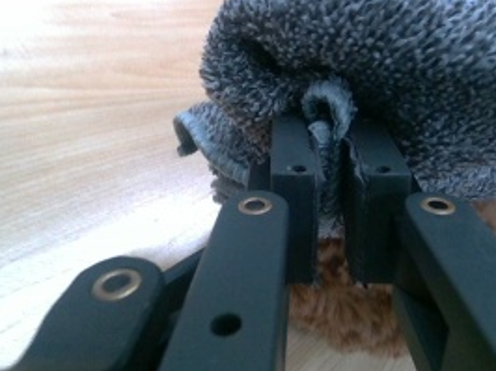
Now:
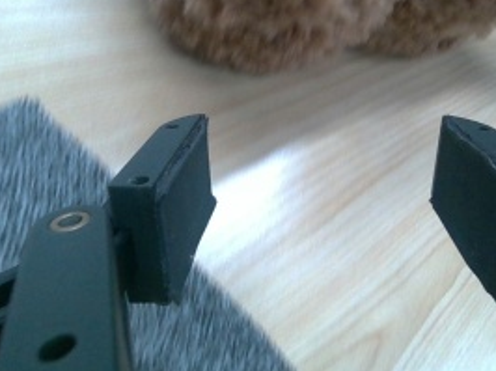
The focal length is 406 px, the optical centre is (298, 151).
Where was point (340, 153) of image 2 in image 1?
hidden
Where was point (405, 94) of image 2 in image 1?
hidden
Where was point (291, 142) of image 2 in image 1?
hidden
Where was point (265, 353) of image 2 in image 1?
out of view
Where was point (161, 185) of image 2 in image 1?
on the gripper
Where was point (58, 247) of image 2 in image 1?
on the gripper
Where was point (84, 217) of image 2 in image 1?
on the gripper
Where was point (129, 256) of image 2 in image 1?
on the gripper
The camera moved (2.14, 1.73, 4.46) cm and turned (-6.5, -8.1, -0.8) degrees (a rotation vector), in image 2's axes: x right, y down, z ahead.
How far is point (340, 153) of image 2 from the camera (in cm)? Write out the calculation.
Same point in image 1: hidden, so can't triangulate
Depth ≈ 22.5 cm
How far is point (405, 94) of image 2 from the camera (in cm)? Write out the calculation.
Same point in image 1: hidden, so can't triangulate
Depth ≈ 28.0 cm
